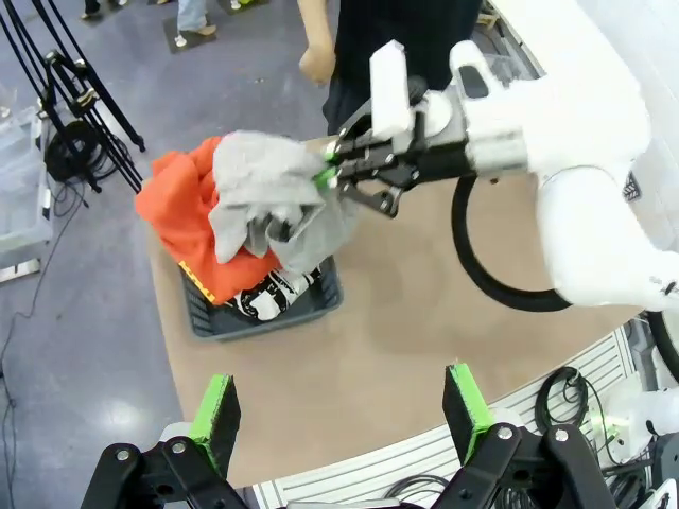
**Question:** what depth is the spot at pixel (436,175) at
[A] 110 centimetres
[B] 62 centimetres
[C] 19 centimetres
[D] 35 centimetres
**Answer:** D

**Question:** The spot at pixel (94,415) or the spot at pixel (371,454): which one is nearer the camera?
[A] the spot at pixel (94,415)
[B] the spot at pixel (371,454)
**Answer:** B

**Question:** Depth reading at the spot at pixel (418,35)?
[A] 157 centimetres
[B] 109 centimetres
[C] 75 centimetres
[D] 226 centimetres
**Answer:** C

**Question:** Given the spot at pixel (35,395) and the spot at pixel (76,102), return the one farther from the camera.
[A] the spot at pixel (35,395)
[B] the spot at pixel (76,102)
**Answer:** A

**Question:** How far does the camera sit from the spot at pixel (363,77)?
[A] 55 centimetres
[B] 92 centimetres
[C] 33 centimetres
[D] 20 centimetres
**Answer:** B

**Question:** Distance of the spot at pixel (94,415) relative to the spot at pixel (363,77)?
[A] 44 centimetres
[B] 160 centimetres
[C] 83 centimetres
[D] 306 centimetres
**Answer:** B

